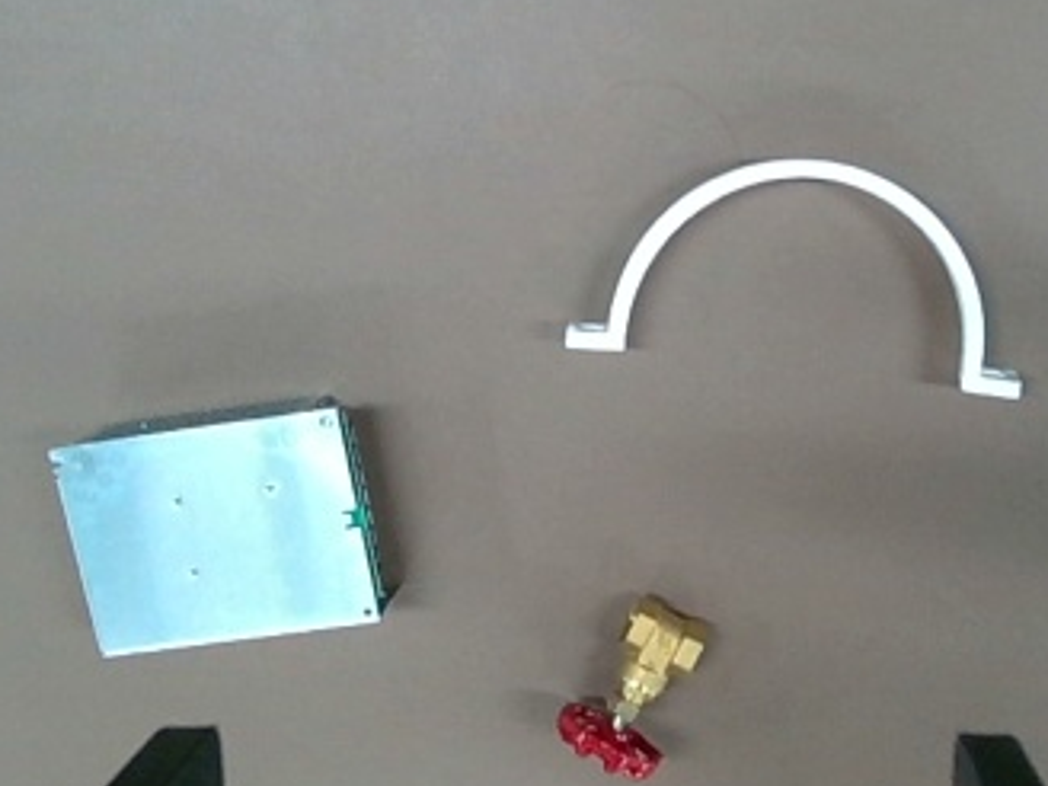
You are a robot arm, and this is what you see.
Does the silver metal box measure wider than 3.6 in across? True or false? True
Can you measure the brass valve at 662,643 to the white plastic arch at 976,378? approx 7.2 in
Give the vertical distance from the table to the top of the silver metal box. Its top is 1.4 in up.
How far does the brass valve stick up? It stands 1.0 in high.
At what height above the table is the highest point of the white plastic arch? Its top is 1.0 in up.
